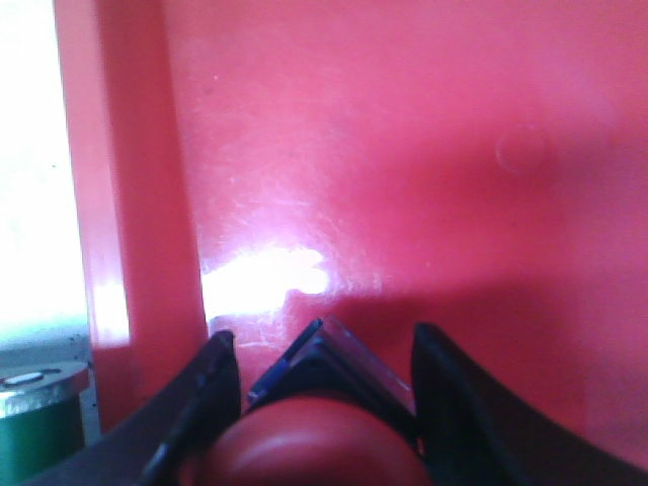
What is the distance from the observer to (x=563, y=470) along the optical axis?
0.201 ft

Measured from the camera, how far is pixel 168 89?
17.4 cm

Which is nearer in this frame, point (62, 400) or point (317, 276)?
point (62, 400)

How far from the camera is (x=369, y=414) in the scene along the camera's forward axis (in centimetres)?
9.0

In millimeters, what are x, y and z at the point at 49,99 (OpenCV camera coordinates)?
(-97, -47, 180)

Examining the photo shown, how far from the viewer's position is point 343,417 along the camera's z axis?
0.289 feet

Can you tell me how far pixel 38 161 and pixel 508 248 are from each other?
0.544ft

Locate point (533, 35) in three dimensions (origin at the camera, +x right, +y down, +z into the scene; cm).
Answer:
(6.9, -6.4, 16.5)

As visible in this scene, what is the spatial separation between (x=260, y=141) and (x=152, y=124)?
0.119 feet

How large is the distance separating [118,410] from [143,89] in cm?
10.1

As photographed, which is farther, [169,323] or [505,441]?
[169,323]

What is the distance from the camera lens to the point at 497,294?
16.4cm

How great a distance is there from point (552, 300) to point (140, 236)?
0.133 metres

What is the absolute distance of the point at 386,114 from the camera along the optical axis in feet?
0.552

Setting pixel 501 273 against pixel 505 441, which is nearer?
pixel 505 441

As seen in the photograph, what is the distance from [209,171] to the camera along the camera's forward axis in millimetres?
173

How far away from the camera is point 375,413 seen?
0.370ft
